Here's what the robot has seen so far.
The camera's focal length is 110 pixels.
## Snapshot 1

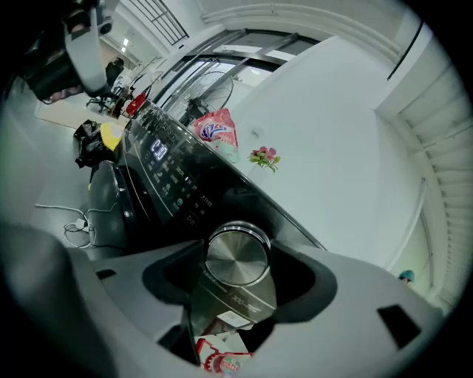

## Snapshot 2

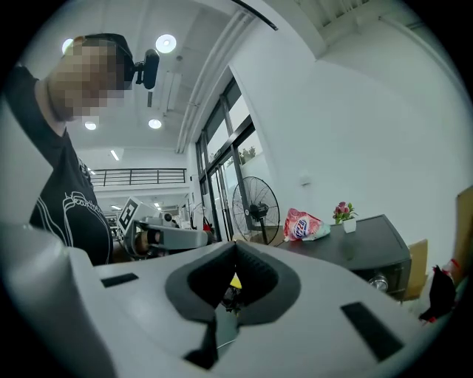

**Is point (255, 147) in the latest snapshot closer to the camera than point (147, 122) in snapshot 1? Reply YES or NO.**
NO

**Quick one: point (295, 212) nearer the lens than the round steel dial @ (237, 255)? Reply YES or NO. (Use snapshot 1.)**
NO

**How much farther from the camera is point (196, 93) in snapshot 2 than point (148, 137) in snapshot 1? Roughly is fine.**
2408 millimetres

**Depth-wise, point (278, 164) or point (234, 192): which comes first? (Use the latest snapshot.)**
Point (278, 164)

